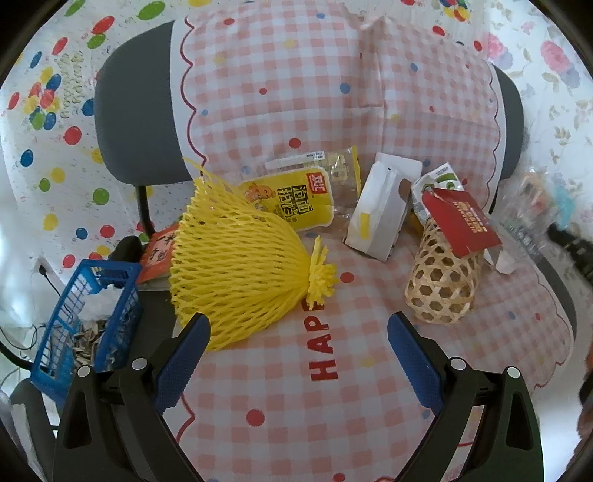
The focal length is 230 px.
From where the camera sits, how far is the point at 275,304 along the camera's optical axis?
209 millimetres

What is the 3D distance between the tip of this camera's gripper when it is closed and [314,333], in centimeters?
8.5

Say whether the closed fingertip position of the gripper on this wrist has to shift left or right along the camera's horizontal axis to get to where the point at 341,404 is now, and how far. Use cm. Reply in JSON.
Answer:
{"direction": "right", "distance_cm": 3.5}

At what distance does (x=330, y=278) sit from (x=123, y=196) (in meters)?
0.476

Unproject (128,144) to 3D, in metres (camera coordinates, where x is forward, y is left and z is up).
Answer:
(0.240, 0.250, 0.160)

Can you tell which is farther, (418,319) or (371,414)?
(418,319)

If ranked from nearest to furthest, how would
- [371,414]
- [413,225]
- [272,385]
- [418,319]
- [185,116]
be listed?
[371,414] → [272,385] → [418,319] → [185,116] → [413,225]

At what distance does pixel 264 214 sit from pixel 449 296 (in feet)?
0.643

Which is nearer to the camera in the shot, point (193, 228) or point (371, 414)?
point (371, 414)

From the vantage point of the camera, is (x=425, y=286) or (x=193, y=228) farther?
(x=193, y=228)

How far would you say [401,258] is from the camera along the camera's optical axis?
273mm

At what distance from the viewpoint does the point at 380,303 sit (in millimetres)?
220

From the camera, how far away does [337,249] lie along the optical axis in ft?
0.941

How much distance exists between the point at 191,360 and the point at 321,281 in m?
0.139

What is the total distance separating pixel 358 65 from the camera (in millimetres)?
214

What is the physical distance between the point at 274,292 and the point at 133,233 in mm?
462

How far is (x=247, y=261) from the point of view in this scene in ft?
0.688

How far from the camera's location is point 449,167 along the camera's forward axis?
0.778 ft

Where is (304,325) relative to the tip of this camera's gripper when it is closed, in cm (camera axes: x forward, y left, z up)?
(8.0, -0.6, -3.4)

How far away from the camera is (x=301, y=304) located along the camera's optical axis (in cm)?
22.8

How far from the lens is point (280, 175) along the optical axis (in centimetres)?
28.6

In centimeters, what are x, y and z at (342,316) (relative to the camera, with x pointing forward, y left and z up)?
(21.3, -4.3, -6.2)

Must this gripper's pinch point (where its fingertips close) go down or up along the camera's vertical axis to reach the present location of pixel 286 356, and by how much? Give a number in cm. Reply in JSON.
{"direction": "down", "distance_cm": 5.7}

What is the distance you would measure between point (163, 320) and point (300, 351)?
154mm

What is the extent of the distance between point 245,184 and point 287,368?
0.718 feet

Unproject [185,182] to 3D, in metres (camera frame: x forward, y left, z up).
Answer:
(0.425, 0.236, 0.146)

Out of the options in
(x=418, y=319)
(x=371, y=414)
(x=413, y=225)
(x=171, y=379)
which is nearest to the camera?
(x=171, y=379)
